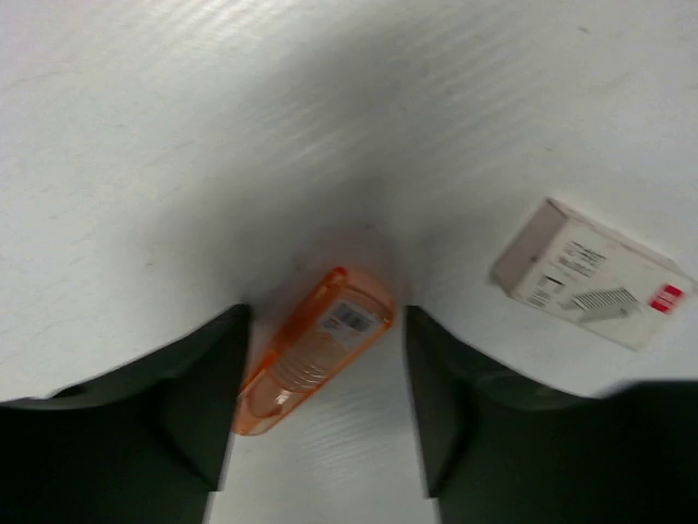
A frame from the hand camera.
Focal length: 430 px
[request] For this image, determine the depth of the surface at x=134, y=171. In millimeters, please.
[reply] Approximately 125 mm.
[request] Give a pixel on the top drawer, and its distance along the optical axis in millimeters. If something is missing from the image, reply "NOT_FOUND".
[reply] NOT_FOUND
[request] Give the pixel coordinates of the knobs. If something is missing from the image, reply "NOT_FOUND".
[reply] NOT_FOUND
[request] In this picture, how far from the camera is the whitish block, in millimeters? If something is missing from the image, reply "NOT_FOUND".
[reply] Close to 127 mm.
